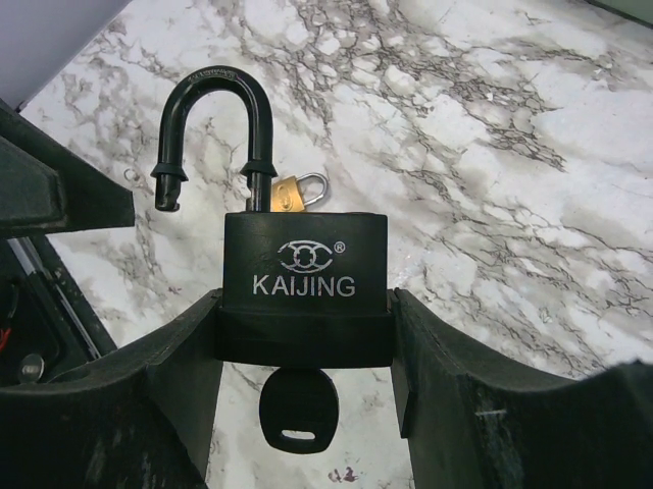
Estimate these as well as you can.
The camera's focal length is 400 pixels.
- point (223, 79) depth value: 0.139 m
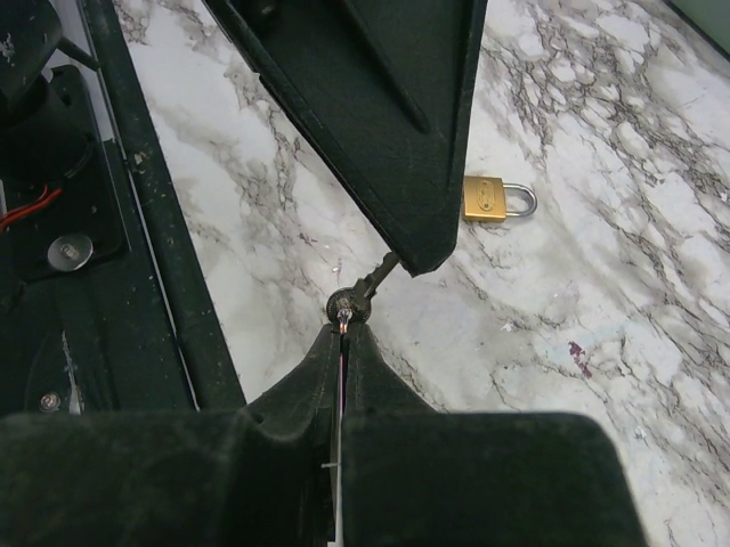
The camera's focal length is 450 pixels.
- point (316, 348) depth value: 0.120 m
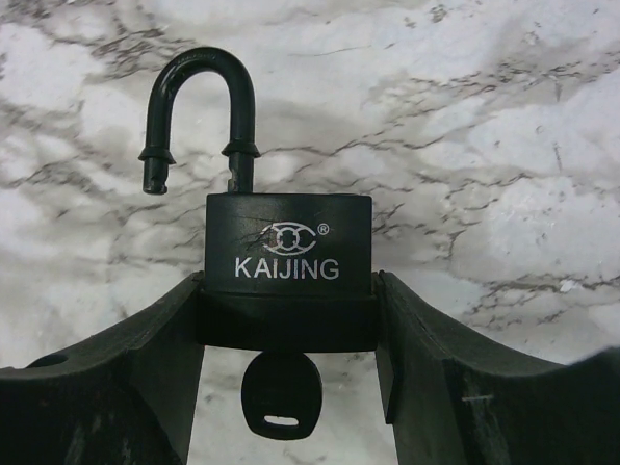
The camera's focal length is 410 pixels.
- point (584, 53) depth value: 0.172 m
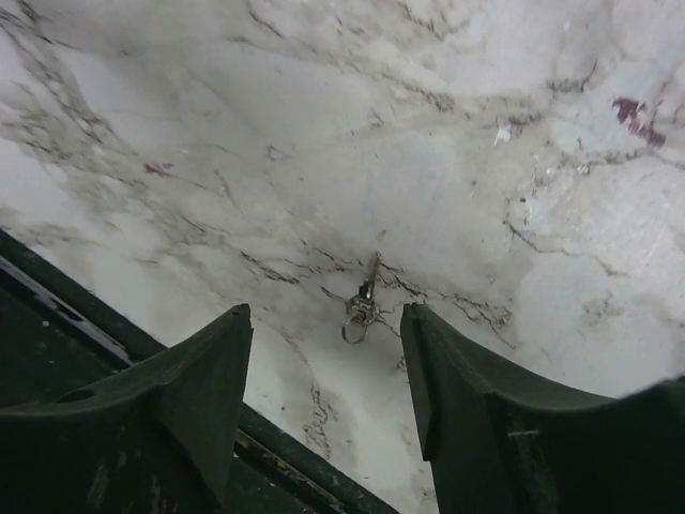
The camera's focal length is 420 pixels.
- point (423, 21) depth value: 0.165 m
